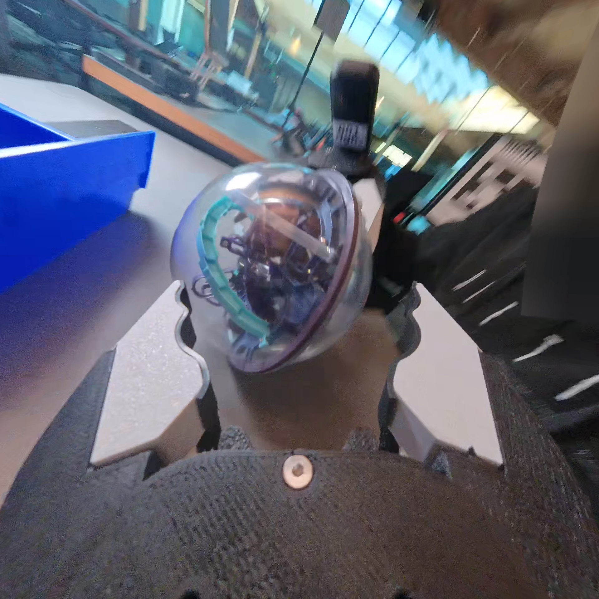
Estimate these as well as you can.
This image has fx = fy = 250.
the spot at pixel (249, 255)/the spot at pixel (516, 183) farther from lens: The spot at pixel (516, 183).
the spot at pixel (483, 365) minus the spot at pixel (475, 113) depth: -476.4cm.
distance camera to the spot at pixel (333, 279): 13.5cm.
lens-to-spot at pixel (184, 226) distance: 16.5cm.
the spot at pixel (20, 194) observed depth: 15.2cm.
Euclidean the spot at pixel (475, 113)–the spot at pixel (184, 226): 681.7cm.
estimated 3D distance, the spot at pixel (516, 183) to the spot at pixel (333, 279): 85.2cm.
